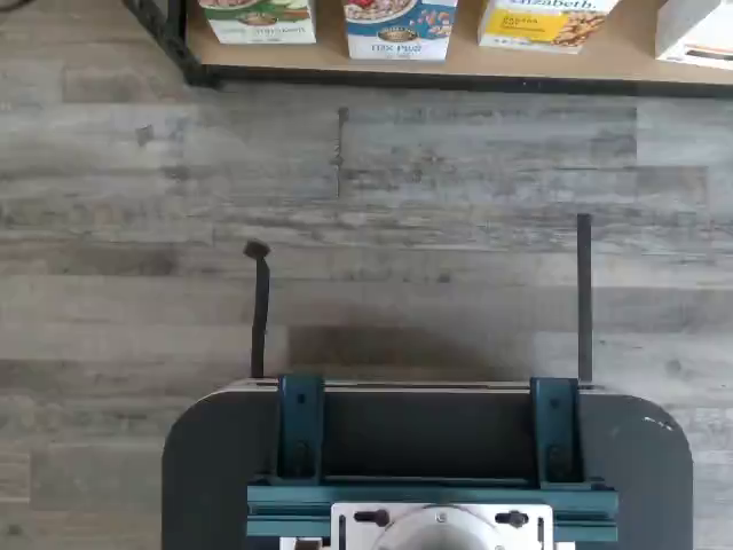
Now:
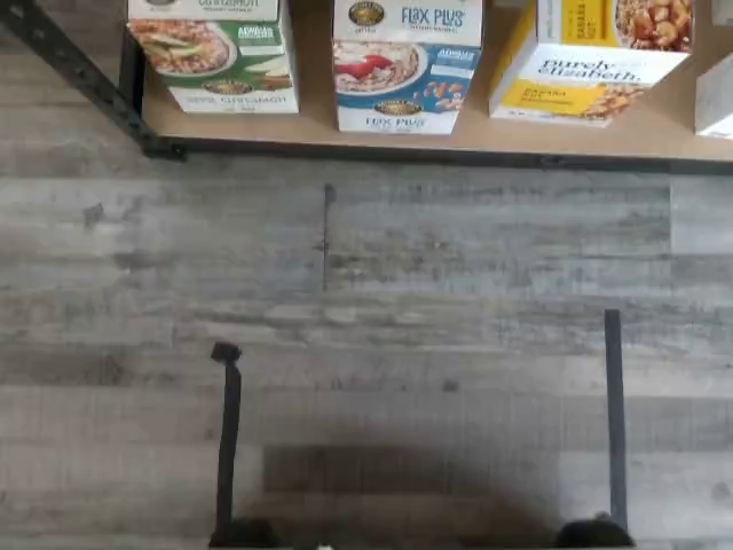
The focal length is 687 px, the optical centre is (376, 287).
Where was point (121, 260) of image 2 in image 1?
[169, 172]
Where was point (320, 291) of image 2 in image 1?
[335, 199]
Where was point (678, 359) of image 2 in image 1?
[639, 255]
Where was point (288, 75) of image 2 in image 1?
[306, 7]
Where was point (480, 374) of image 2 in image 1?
[470, 268]
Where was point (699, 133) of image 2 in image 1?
[657, 58]
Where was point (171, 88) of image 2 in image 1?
[210, 21]
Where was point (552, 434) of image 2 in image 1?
[530, 318]
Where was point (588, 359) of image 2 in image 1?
[562, 255]
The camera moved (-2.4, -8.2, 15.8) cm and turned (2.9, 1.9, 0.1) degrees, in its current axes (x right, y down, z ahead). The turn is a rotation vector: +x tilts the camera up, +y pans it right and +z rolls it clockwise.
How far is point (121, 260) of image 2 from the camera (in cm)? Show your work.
In image 1: (169, 172)
Lens distortion: small
Corrected for the turn = (169, 172) rotated by (-2.9, -1.9, -0.1) degrees = (145, 207)
Disparity in y = 207 − 260 = -53 px
Pixels from centre = 207 − 287 = -80 px
Depth = (focal length × move down − pixels from centre × move ahead) / disparity = (687 × (-8.2) − (-80) × 15.8) / (-53) = (-5633.4 − (-1264)) / (-53) = -4369.4 / (-53) = 82.4 cm
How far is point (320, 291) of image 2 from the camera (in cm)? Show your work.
In image 1: (335, 199)
Lens distortion: small
Corrected for the turn = (335, 199) rotated by (-2.9, -1.9, -0.1) degrees = (312, 234)
Disparity in y = 234 − 291 = -57 px
Pixels from centre = 234 − 287 = -53 px
Depth = (focal length × move down − pixels from centre × move ahead) / disparity = (687 × (-8.2) − (-53) × 15.8) / (-57) = (-5633.4 − (-837.4)) / (-57) = -4796 / (-57) = 84.1 cm
